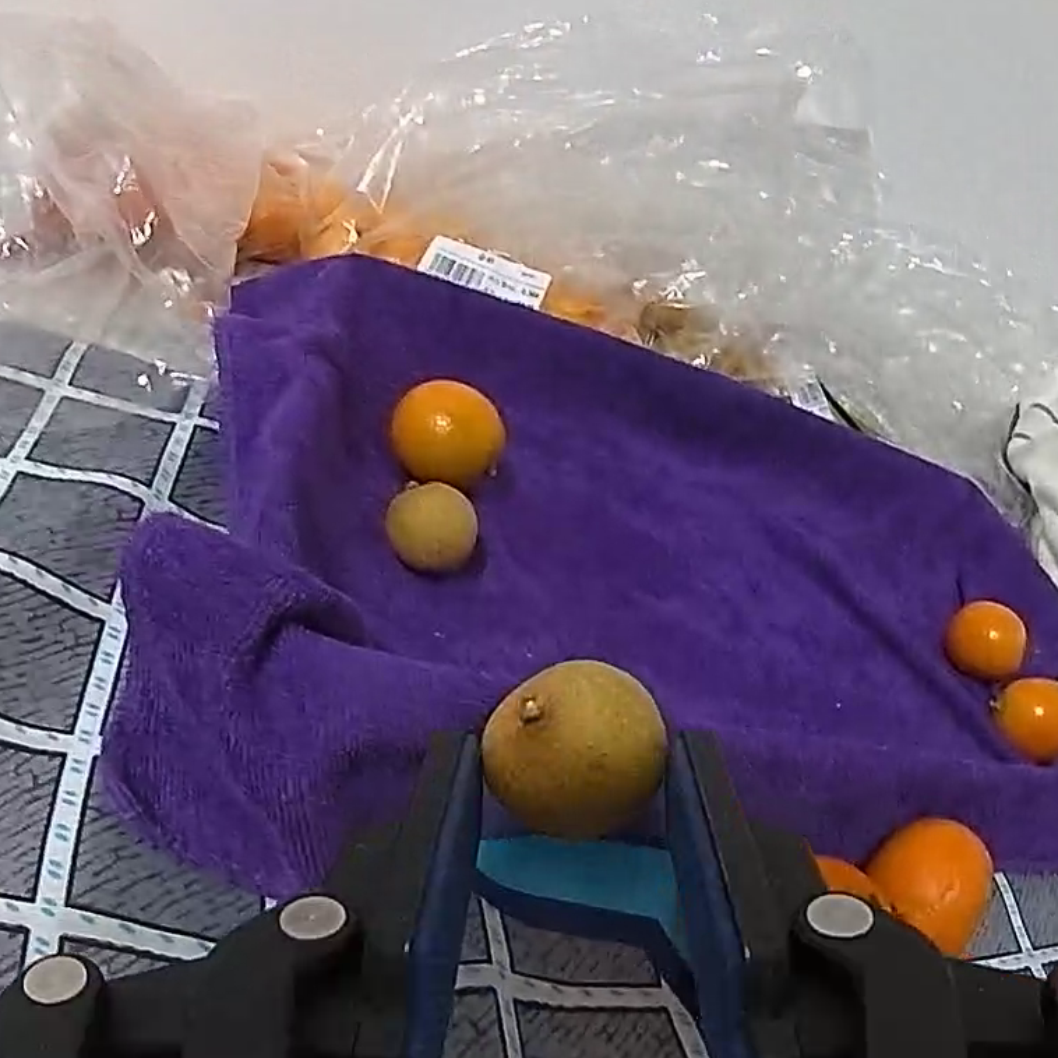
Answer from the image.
1. To grasp the brownish fruit at x=430, y=525, what opening width is needed (mm)?
25 mm
2. Can you tell how far the purple towel at x=698, y=545 is from the camera (mm)?
306 mm
3. Does the brownish fruit at x=430, y=525 or the yellow-brown round fruit at x=572, y=748 sit farther from the camera?
the brownish fruit
